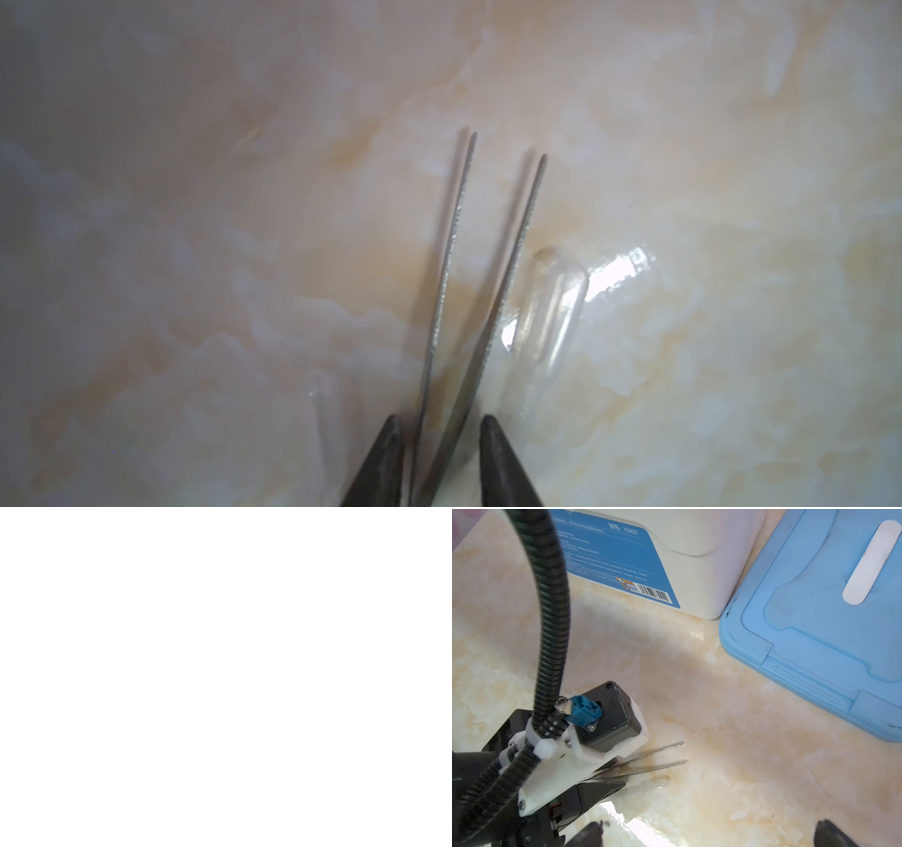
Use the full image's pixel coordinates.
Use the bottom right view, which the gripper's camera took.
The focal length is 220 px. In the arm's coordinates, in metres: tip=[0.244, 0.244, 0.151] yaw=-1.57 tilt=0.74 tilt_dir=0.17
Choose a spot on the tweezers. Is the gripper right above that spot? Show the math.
Tweezers: pixel (662, 768)
Spot straight below the gripper: (727, 796)
Offset right in the image ≈ -0.071 m
Offset up in the image ≈ 0.027 m
Image right, in the arm's axes = (cos(yaw), sin(yaw)) = (cos(-1.57), sin(-1.57)) = (0.001, -1.000)
Image up, in the arm's axes = (-sin(yaw), cos(yaw)) = (1.000, 0.001)
Move = offset right × image right + offset up × image up = -0.071 × (0.001, -1.000) + 0.027 × (1.000, 0.001) = (0.027, 0.071) m
Target = tip + move = (0.244, 0.244) + (0.027, 0.071) = (0.271, 0.315) m
Length of the move = √(0.027² + 0.071²) = 0.076 m
Lined up (within 0.02 m)? 0.076 ≥ 0.02, so no
